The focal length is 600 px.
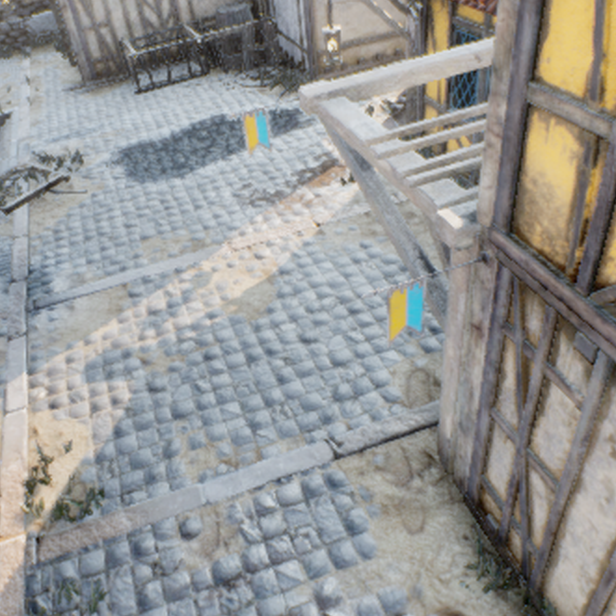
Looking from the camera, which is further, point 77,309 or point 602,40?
point 77,309

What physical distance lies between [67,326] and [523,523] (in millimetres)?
6233

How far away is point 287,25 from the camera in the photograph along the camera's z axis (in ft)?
48.5

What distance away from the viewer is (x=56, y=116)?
14.5 m

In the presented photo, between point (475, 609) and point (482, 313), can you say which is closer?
point (482, 313)

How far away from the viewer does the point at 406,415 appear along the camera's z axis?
6.66 meters

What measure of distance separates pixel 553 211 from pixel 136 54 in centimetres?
1359

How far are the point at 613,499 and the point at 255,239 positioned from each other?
21.7ft

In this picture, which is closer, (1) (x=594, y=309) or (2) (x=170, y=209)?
(1) (x=594, y=309)

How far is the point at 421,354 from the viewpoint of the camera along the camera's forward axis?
7.33 metres

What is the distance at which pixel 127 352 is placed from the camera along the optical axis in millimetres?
7717

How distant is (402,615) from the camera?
5154 mm

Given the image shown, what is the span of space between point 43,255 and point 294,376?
17.3ft

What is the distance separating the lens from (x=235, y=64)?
15.3m

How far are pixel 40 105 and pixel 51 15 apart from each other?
21.1 ft

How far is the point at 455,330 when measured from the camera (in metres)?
4.96

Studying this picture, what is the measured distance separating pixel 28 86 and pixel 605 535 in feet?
58.5

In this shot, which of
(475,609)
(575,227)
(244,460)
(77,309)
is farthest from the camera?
(77,309)

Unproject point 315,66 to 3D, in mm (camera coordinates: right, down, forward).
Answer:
(101, -5735, 13963)

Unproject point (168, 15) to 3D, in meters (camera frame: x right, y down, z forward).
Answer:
(-3.91, -8.08, 15.75)

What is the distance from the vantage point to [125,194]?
10989 mm

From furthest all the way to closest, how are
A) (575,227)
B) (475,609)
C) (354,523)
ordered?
(354,523) → (475,609) → (575,227)

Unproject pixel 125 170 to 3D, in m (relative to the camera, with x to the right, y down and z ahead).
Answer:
(-3.79, -2.84, 11.76)
